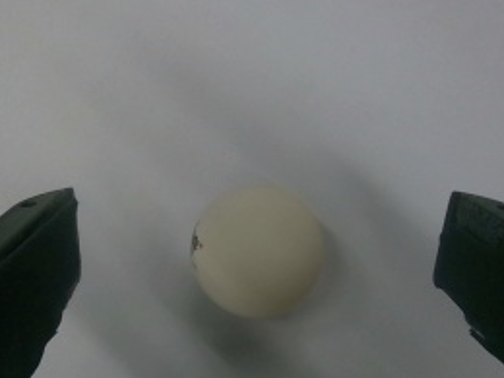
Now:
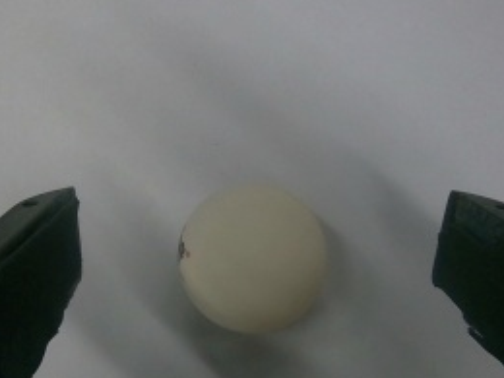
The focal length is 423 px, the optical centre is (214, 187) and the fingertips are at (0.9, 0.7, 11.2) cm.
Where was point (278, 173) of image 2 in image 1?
[280, 180]
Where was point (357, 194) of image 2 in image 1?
[354, 199]
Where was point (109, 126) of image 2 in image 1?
[116, 135]
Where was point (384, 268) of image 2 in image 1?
[379, 265]
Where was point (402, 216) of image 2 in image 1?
[396, 218]
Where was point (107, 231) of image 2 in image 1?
[117, 230]
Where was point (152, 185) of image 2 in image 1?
[160, 188]
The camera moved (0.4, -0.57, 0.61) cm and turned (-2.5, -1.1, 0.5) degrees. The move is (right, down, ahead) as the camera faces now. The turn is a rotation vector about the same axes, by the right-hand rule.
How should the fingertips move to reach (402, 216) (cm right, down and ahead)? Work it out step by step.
Same point in image 1: (396, 218)
Lens distortion: small
Without the rotation = (396, 218) rotated by (2.5, 1.1, -0.5) degrees = (405, 198)
Parallax in y = 198 - 216 = -18 px
Pixels from centre = 198 - 187 = 11 px
Depth = (focal length * move down - pixels from centre * move ahead) / parallax = (423 * (-0.57) - 11 * 0.61) / (-18) = (-241.11 - 6.71) / (-18) = -247.82 / (-18) = 13.8 cm
Right of the camera = (x - centre x) * depth / focal length = (402 - 214) * 13.8 / 423 = 6.1 cm
Down from the camera = (y - centre y) * depth / focal length = (216 - 187) * 13.8 / 423 = 0.9 cm
Offset = (right, down, depth) - fingertips = (6.1, 0.9, 13.8) - (0.9, 0.7, 11.2) = (5.2, 0.2, 2.6) cm
Is that point where the fingertips would close? no
